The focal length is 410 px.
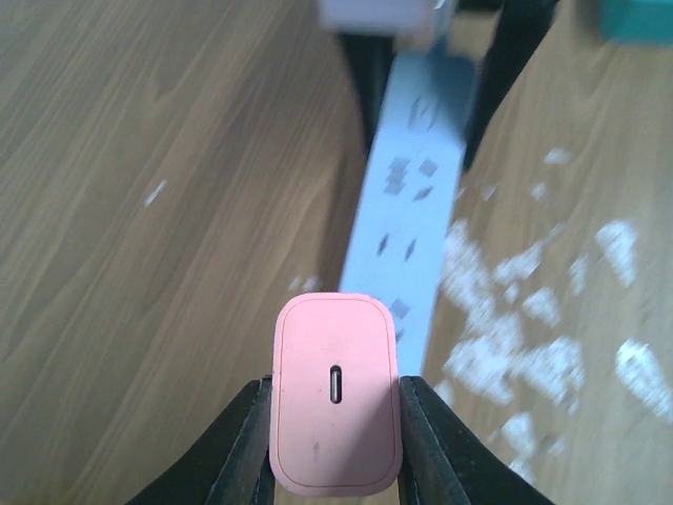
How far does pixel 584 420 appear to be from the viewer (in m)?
0.19

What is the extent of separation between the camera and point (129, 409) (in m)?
0.22

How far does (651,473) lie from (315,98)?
10.55 inches

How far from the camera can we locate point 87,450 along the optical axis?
0.22m

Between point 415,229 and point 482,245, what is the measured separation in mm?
50

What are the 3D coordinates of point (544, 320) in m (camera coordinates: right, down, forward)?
(0.106, 0.032, 0.207)

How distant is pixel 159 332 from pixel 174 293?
24mm

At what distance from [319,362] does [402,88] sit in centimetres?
16.9

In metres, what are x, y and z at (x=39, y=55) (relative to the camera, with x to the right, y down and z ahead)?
(-0.236, -0.161, 0.326)

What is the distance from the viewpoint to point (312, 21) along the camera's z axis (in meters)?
0.30

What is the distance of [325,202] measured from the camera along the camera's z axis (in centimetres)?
24.6

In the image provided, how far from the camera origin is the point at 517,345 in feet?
0.67

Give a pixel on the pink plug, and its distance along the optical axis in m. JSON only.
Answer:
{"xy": [337, 395], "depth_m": 0.089}

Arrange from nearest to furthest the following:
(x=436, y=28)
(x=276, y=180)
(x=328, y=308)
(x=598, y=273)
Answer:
(x=328, y=308) < (x=436, y=28) < (x=598, y=273) < (x=276, y=180)

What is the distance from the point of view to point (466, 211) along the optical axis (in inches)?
9.12

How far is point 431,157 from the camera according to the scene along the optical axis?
0.20 meters

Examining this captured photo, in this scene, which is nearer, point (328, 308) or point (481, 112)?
point (328, 308)

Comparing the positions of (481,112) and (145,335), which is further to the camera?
(145,335)
